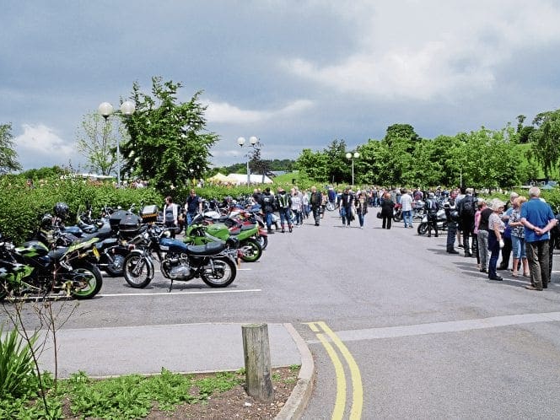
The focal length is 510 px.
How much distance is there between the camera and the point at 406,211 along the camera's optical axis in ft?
80.2

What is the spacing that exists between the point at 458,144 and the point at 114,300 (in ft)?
198

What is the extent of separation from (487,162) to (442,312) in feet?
135

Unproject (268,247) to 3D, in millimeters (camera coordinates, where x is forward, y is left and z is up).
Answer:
(17085, 383, -1263)

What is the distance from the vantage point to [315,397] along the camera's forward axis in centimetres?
504

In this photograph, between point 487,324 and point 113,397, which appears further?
point 487,324

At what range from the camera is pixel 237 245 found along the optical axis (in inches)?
532

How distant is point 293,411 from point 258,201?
16.5m

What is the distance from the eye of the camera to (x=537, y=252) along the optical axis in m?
10.3

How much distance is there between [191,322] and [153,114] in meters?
16.2

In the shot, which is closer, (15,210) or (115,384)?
(115,384)

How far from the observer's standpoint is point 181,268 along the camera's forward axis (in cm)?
1012

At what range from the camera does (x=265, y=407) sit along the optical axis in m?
4.72

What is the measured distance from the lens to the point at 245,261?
14.0 meters

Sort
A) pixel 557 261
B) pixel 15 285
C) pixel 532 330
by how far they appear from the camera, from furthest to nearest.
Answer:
pixel 557 261, pixel 15 285, pixel 532 330

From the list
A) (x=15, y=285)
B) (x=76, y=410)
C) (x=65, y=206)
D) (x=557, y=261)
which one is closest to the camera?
(x=76, y=410)

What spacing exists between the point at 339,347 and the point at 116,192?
41.7 ft

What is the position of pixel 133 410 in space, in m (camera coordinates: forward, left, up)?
(4.51, 1.29, -1.77)

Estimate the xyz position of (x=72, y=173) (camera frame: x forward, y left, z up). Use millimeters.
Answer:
(16120, 6565, 1159)

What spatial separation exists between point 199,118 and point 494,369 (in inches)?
758

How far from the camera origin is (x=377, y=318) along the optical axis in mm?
8035

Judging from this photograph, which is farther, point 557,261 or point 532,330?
point 557,261

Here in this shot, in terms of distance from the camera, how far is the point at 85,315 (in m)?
8.32
